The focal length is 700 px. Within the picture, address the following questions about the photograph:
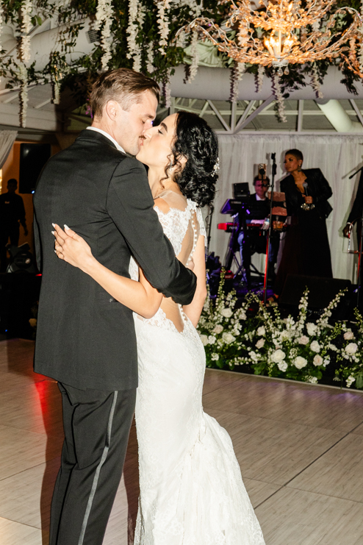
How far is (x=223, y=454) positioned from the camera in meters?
2.09

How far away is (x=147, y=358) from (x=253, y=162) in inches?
447

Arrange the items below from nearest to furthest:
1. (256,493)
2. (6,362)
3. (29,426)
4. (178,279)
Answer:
1. (178,279)
2. (256,493)
3. (29,426)
4. (6,362)

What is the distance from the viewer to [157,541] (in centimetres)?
201

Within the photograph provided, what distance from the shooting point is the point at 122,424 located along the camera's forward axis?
183cm

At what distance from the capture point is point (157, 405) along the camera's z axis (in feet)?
6.69

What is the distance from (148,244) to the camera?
170 cm

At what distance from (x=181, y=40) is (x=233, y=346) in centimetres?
455

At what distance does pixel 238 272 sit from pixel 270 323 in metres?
5.64

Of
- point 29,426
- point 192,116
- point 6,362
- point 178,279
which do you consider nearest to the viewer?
point 178,279

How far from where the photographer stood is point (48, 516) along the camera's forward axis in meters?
2.82

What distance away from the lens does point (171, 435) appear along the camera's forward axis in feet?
6.69

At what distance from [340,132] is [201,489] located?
36.3 ft

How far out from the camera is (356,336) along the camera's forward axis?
237 inches

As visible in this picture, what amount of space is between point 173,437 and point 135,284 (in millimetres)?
535

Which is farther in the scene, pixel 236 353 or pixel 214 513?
pixel 236 353

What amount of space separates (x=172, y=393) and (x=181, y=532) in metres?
0.40

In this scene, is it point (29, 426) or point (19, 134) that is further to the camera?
point (19, 134)

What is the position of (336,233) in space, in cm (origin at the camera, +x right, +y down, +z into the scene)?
(270, -68, 1235)

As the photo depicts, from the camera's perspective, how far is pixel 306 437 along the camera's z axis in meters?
3.89

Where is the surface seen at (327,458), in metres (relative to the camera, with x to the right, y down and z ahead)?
(0.73, 0.94, 3.56)

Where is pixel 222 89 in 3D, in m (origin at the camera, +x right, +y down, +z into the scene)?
(0.60, -2.70, 10.38)

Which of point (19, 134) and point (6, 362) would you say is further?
point (19, 134)
